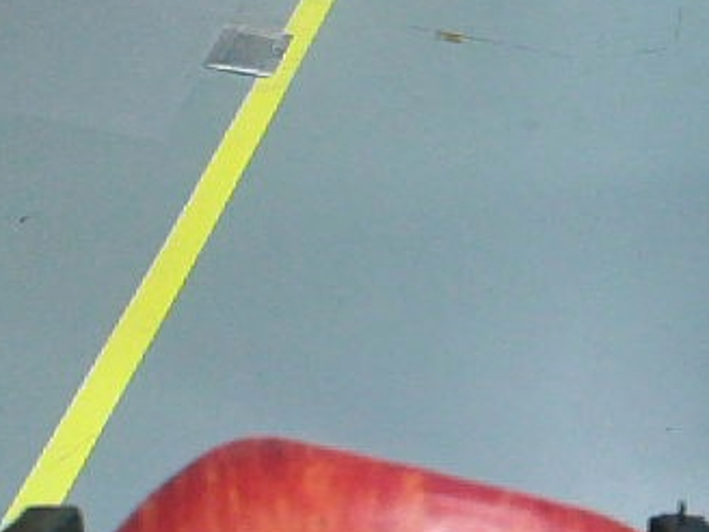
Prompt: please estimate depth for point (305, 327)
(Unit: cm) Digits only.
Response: 142.6

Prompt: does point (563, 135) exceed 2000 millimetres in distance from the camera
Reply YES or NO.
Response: NO

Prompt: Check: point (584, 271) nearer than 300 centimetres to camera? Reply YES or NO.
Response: YES

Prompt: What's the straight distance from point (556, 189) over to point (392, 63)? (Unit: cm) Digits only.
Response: 38.9

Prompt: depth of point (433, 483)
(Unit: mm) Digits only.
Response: 102

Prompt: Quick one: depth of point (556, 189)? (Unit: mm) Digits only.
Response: 1581

